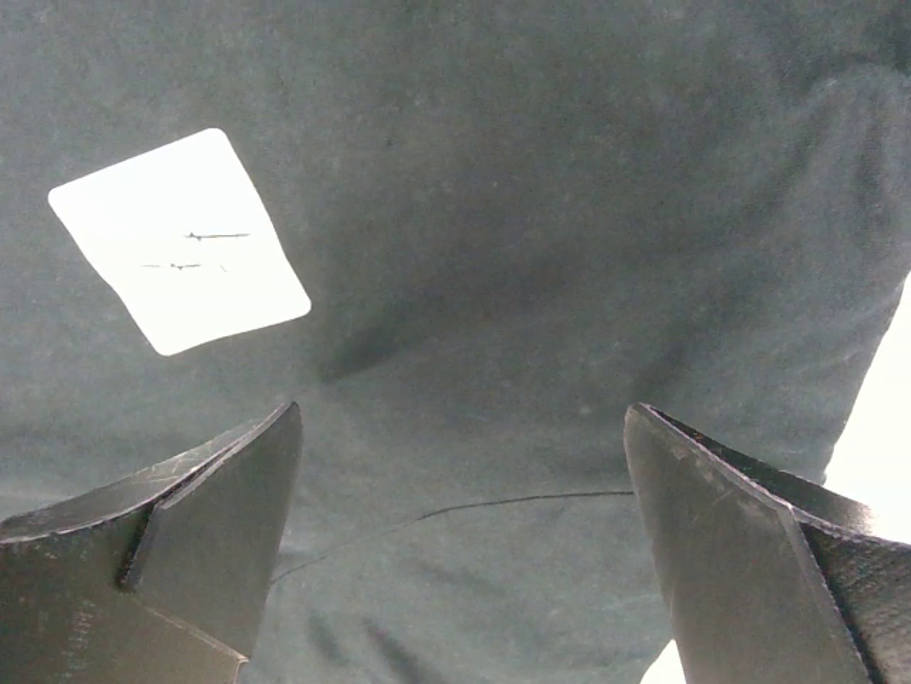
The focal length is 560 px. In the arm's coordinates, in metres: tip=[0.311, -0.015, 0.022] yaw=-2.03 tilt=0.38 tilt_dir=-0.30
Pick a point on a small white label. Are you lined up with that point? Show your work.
Small white label: pixel (172, 224)
Going straight down, the gripper lands at: (465, 388)
Offset right in the image ≈ -0.074 m
Offset up in the image ≈ 0.048 m
Image right, in the arm's axes = (cos(yaw), sin(yaw)) = (cos(-2.03), sin(-2.03)) = (-0.443, -0.896)
Image up, in the arm's axes = (-sin(yaw), cos(yaw)) = (0.896, -0.443)
Move = offset right × image right + offset up × image up = -0.074 × (-0.443, -0.896) + 0.048 × (0.896, -0.443) = (0.076, 0.045) m
Target = tip + move = (0.311, -0.015) + (0.076, 0.045) = (0.387, 0.030) m
Length of the move = √(0.076² + 0.045²) = 0.088 m
Lined up (within 0.02 m)? 0.088 ≥ 0.02, so no
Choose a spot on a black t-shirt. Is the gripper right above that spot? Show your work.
Black t-shirt: pixel (555, 214)
Going straight down, the gripper lands at: (465, 388)
Offset right in the image ≈ 0.021 m
Offset up in the image ≈ 0.052 m
Image right, in the arm's axes = (cos(yaw), sin(yaw)) = (cos(-2.03), sin(-2.03)) = (-0.443, -0.896)
Image up, in the arm's axes = (-sin(yaw), cos(yaw)) = (0.896, -0.443)
Move = offset right × image right + offset up × image up = 0.021 × (-0.443, -0.896) + 0.052 × (0.896, -0.443) = (0.037, -0.042) m
Target = tip + move = (0.311, -0.015) + (0.037, -0.042) = (0.348, -0.057) m
Length of the move = √(0.037² + (-0.042)²) = 0.056 m
Lined up (within 0.02 m)? 0.056 ≥ 0.02, so no
